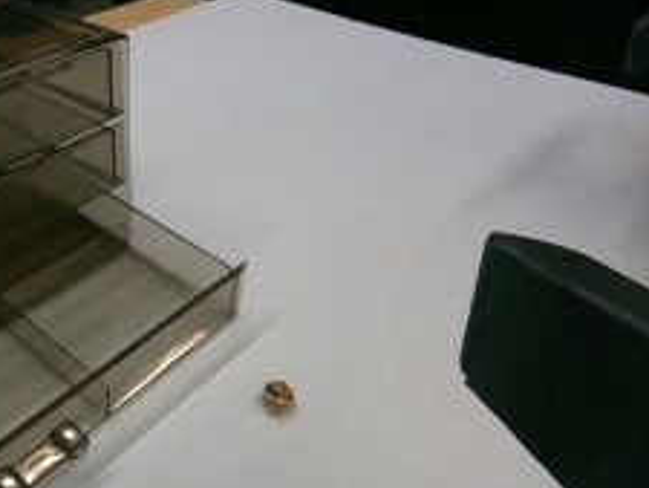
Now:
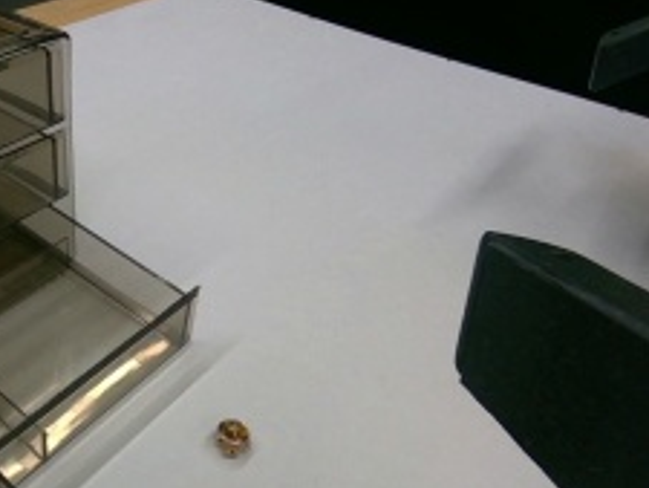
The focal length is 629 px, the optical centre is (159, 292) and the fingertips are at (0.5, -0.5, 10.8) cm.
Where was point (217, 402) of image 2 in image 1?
[265, 366]
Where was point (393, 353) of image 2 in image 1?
[431, 325]
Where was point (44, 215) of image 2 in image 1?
[101, 202]
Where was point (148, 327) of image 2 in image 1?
[195, 300]
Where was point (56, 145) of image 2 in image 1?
[115, 136]
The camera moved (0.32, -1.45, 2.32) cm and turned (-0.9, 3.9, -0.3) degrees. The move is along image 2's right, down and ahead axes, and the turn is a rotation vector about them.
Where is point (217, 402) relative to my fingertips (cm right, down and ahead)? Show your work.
Match in image 1: (265, 366)
Lens distortion: small
With the camera's turn undone = (265, 366) rotated by (0.9, -3.9, 0.3) degrees = (221, 356)
Disparity in y = 356 − 402 = -46 px
Pixels from centre = 356 − 292 = 64 px
Depth = (focal length × move down − pixels from centre × move ahead) ÷ disparity = (629 × (-1.45) − 64 × 2.32) ÷ (-46) = (-912.05 − 148.48) ÷ (-46) = -1060.53 ÷ (-46) = 23.1 cm
Right of the camera = (x − centre x) × depth ÷ focal length = (217 − 159) × 23.1 ÷ 629 = 2.1 cm
Down from the camera = (y − centre y) × depth ÷ focal length = (402 − 292) × 23.1 ÷ 629 = 4.0 cm
From the fingertips = (right, down, depth) − fingertips = (2.1, 4.0, 23.1) − (0.5, -0.5, 10.8) = (1.6, 4.5, 12.3) cm
Between the fingers? no
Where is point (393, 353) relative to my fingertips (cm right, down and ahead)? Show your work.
Match in image 1: (431, 325)
Lens distortion: small
With the camera's turn undone = (431, 325) rotated by (0.9, -3.9, 0.3) degrees = (381, 316)
Disparity in y = 316 − 353 = -37 px
Pixels from centre = 316 − 292 = 24 px
Depth = (focal length × move down − pixels from centre × move ahead) ÷ disparity = (629 × (-1.45) − 24 × 2.32) ÷ (-37) = (-912.05 − 55.68) ÷ (-37) = -967.73 ÷ (-37) = 26.2 cm
Right of the camera = (x − centre x) × depth ÷ focal length = (393 − 159) × 26.2 ÷ 629 = 9.7 cm
Down from the camera = (y − centre y) × depth ÷ focal length = (353 − 292) × 26.2 ÷ 629 = 2.5 cm
From the fingertips = (right, down, depth) − fingertips = (9.7, 2.5, 26.2) − (0.5, -0.5, 10.8) = (9.2, 3.0, 15.4) cm
Between the fingers? no
